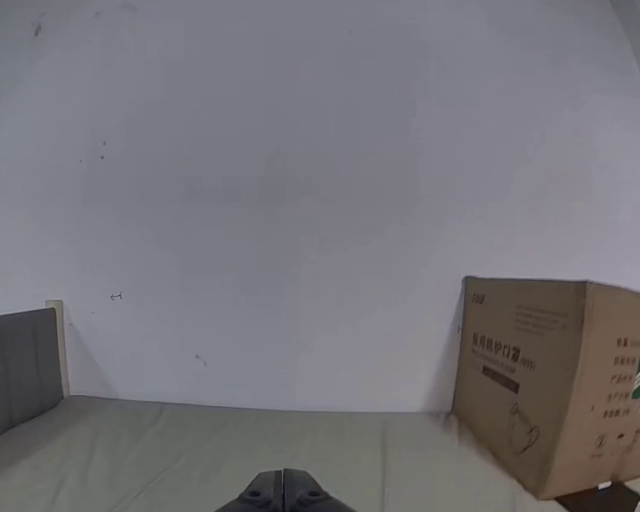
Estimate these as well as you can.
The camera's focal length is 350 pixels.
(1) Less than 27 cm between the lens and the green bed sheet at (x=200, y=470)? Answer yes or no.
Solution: No
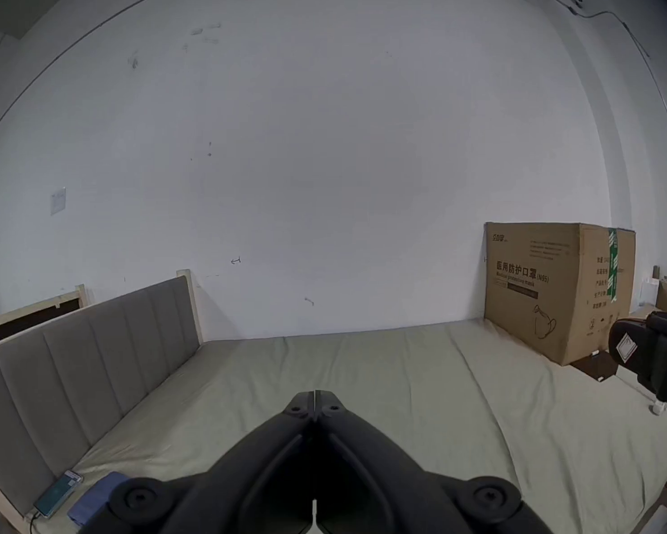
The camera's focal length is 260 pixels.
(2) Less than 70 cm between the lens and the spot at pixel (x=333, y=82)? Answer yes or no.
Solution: No
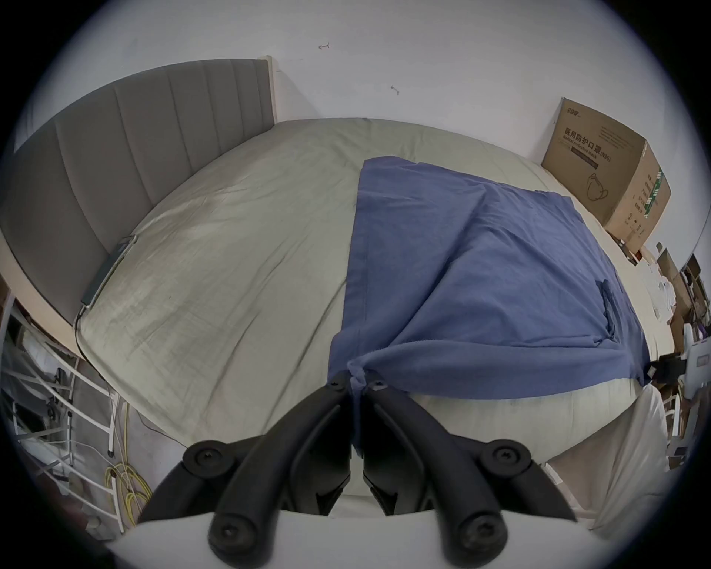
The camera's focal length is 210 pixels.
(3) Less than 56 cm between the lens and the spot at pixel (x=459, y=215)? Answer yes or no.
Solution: Yes
